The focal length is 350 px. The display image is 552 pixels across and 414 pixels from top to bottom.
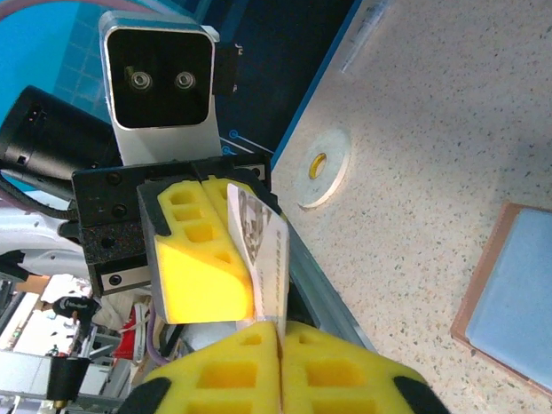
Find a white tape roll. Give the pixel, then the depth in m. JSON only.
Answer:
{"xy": [322, 167], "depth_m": 0.511}

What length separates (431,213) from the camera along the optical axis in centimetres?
31.0

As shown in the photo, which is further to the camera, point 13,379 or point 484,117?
point 13,379

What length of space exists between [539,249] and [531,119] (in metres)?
0.107

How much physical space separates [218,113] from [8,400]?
3752 millimetres

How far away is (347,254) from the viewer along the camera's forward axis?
394mm

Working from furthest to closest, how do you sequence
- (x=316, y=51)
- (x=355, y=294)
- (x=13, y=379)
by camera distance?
(x=13, y=379)
(x=316, y=51)
(x=355, y=294)

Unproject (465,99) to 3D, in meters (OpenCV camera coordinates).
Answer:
(0.177, -0.101, 0.323)

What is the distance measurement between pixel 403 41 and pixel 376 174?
0.190 m

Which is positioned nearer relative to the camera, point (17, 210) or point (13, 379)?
point (17, 210)

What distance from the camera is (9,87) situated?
509 mm

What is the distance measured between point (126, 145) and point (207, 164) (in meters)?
0.038

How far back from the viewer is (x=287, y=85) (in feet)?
2.290

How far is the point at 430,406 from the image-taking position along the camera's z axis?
2.12 inches

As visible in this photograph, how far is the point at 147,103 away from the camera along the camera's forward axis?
153 mm

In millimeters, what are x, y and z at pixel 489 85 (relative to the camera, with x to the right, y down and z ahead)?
(188, -107, 304)

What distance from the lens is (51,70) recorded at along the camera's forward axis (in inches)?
21.19

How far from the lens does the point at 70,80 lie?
1.825 ft
